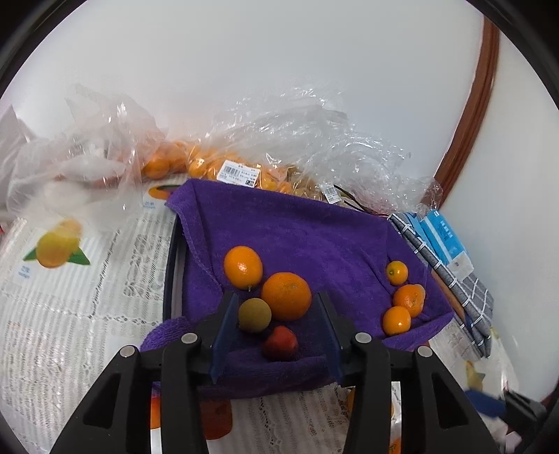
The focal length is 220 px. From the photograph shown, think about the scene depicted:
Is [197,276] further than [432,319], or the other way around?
[432,319]

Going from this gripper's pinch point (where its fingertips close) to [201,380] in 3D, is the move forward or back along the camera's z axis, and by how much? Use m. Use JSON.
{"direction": "back", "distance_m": 0.069}

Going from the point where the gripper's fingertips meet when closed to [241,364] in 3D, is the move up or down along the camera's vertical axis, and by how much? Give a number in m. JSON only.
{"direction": "down", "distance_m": 0.032}

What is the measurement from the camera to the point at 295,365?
0.109m

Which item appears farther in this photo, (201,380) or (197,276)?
(197,276)

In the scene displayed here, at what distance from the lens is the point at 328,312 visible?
94 mm

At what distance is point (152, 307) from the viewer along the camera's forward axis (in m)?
0.138

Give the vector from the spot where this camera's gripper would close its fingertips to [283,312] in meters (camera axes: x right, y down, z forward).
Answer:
(0.006, 0.017, 0.023)

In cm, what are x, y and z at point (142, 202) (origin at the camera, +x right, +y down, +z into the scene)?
(-15.5, -4.6, 21.1)

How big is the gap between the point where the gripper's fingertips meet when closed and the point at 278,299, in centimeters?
2.4

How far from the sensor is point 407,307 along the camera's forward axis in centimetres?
20.1

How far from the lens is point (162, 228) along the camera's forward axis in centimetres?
20.3

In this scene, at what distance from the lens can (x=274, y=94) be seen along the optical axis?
318 millimetres

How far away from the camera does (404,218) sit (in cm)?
34.0

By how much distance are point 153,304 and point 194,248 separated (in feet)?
0.188

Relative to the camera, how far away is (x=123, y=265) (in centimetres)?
15.2

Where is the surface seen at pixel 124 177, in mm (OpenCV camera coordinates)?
(-132, -56, 147)

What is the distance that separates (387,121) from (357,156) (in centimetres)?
13.9

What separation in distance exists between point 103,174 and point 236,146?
0.691ft

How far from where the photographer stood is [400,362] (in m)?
0.063

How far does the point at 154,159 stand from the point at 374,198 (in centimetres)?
41.6

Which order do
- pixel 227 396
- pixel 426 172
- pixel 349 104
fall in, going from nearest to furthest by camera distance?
pixel 227 396 < pixel 349 104 < pixel 426 172

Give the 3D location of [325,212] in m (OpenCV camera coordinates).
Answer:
(0.070, -0.041, 0.296)

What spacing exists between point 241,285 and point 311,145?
307 mm

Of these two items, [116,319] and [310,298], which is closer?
[116,319]

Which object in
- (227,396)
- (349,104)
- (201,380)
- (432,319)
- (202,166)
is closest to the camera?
(201,380)

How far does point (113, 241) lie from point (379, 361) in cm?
22.4
